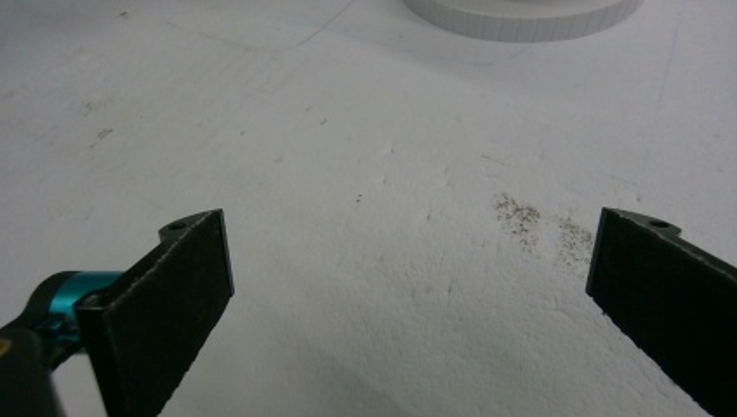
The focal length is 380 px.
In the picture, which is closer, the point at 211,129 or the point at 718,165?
the point at 718,165

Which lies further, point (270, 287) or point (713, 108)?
point (713, 108)

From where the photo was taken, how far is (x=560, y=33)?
22.2 centimetres

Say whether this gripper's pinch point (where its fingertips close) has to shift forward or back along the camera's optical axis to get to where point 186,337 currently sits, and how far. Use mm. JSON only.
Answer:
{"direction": "back", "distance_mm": 37}

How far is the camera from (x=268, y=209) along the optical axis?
0.172 metres

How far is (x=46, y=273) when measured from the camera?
0.163m

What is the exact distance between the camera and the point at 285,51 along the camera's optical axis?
0.244 meters

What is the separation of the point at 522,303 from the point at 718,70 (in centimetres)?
17.7

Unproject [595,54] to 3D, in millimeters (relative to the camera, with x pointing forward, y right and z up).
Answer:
(214, 130, 88)

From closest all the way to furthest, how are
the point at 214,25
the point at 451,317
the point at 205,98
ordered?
the point at 451,317, the point at 205,98, the point at 214,25

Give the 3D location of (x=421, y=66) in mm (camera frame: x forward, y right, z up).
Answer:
(222, 31, 83)

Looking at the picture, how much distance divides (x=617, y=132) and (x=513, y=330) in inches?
4.53

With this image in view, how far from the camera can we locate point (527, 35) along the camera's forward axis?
223mm

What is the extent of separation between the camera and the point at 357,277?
0.149 m

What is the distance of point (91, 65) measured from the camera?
0.258 meters

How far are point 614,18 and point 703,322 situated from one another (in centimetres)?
22.6

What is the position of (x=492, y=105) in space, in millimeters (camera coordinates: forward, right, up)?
(198, 66, 54)

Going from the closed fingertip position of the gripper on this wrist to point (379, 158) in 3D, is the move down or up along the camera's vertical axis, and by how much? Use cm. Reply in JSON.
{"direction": "up", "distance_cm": 3.0}

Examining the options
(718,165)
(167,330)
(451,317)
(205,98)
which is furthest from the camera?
(205,98)

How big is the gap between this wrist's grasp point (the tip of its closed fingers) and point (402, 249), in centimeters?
4.4

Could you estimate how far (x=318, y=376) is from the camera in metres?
0.130

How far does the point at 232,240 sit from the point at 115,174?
8.3 centimetres

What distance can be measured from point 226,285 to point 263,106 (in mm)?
144

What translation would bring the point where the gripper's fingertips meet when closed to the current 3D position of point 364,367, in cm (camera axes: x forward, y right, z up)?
(1.8, -1.0, -4.8)

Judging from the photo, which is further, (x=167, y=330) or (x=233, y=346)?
(x=233, y=346)

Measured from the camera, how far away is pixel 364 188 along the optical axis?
0.174 meters

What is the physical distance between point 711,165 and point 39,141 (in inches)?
13.53
